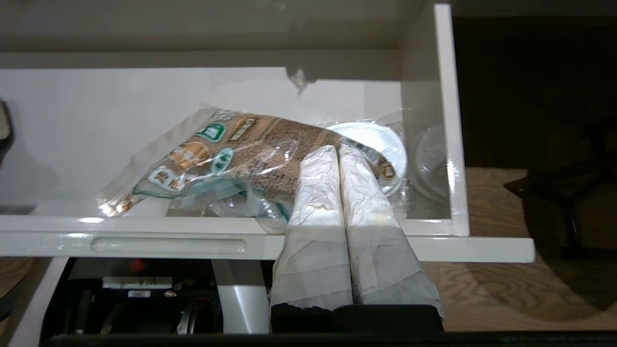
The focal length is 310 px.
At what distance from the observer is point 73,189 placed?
44.6cm

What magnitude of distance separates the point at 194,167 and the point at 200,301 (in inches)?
13.36

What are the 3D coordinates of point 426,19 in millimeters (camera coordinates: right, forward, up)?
(135, 365, 183)

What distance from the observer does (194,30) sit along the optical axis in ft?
1.460

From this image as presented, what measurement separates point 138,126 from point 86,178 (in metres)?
0.105

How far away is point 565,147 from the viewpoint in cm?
86.8

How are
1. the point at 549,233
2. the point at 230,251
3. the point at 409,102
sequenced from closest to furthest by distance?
the point at 230,251 → the point at 409,102 → the point at 549,233

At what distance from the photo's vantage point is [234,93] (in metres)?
0.483

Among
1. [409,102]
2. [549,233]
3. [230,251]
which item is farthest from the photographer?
[549,233]

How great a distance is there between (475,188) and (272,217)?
2.440 ft

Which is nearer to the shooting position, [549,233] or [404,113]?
[404,113]

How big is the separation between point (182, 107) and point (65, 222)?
262mm

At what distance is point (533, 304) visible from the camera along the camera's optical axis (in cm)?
79.6

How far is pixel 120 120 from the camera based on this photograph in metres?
0.468

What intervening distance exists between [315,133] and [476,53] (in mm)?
801

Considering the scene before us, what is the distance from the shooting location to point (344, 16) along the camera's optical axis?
1.354ft

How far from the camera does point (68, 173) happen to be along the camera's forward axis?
17.75 inches

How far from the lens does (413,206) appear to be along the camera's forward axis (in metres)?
0.416

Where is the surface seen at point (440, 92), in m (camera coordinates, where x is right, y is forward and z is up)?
(0.136, 0.330, 0.087)

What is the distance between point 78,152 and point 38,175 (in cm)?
6.5

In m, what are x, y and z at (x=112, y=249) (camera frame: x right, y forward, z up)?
(-0.158, 0.245, -0.060)

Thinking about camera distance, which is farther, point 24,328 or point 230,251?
point 24,328

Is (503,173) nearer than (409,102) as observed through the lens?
No
